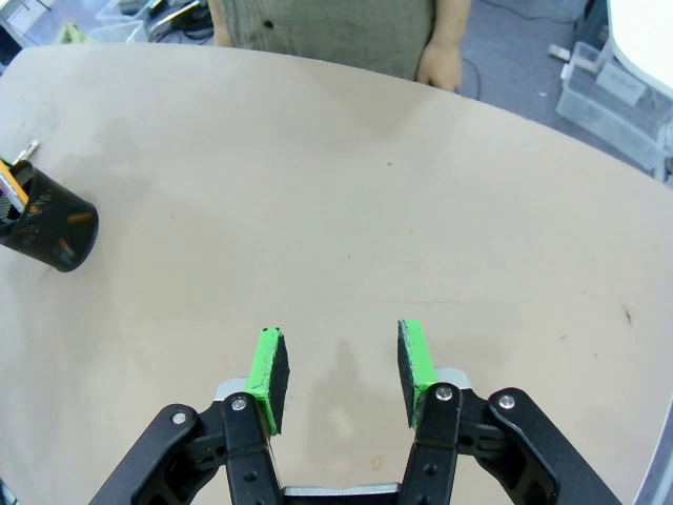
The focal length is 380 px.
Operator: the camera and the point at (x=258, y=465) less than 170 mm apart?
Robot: yes
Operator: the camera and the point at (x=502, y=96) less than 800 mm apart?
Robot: no
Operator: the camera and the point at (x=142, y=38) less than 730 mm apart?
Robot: no
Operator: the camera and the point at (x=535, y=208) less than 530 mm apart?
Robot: yes
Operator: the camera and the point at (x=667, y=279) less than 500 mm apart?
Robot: yes
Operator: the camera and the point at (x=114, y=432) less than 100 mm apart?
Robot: no
